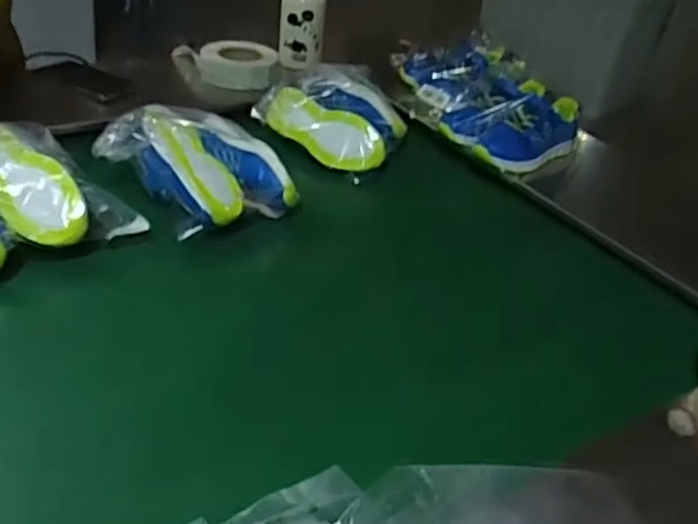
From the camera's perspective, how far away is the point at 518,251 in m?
0.82

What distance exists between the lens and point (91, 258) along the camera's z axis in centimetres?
79.2

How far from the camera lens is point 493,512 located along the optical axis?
19.46 inches

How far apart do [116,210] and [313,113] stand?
351mm

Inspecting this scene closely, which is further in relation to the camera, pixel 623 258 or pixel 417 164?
pixel 417 164

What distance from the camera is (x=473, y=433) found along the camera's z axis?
0.76 m

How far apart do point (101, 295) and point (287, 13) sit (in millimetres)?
693

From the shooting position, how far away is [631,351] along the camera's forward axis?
0.72 meters

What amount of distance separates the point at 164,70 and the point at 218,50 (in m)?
0.10

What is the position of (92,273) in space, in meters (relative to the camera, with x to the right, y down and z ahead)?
(-0.296, 0.013, 0.792)

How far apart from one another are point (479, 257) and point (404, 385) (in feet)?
0.59

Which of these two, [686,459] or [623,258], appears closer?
[686,459]

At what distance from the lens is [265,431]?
83.4 cm

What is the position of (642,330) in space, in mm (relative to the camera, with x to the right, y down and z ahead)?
(316, 74, 729)

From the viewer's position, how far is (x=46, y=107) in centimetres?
110.2

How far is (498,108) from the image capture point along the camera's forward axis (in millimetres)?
1075

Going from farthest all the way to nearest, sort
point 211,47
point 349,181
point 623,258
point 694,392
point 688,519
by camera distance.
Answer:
point 211,47 → point 349,181 → point 623,258 → point 694,392 → point 688,519

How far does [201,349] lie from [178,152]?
0.24 metres

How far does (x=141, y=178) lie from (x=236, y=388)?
29.6 cm

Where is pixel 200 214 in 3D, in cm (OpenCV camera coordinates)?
(-17.4, -5.6, 80.1)

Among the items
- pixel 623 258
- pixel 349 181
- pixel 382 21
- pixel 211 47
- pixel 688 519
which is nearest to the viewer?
pixel 688 519

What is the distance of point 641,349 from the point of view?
723 millimetres

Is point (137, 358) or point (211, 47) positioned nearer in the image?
point (137, 358)
